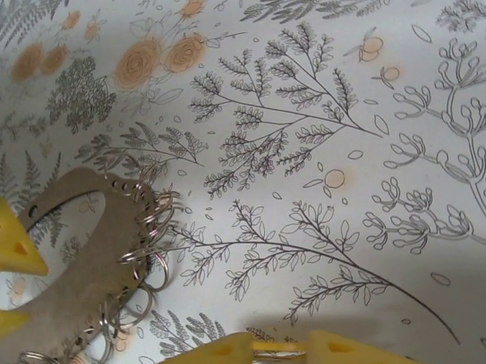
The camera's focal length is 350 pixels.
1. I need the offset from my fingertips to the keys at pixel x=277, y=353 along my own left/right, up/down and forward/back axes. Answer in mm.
left 0 millimetres, down 39 millimetres, forward 35 millimetres
